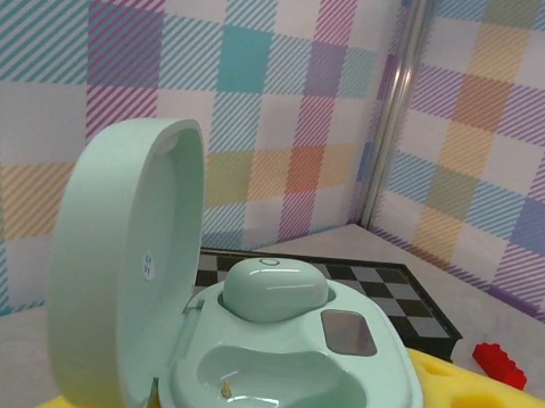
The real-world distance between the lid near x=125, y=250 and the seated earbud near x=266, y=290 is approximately 3.5 centimetres.
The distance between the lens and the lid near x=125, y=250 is 5.1 centimetres.
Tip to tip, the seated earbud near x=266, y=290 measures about 2.0 centimetres.
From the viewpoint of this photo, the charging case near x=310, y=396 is 6.7 centimetres away.
